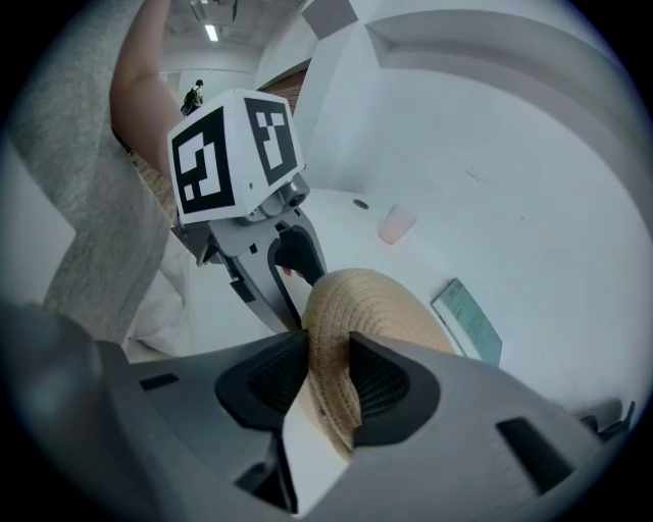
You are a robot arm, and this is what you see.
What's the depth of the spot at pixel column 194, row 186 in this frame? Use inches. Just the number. 2.5
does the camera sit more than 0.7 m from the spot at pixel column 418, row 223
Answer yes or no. No
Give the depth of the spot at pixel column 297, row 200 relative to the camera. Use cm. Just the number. 12.4
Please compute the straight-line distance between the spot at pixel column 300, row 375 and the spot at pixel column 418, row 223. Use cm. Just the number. 54.7
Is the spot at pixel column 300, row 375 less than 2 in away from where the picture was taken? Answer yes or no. No
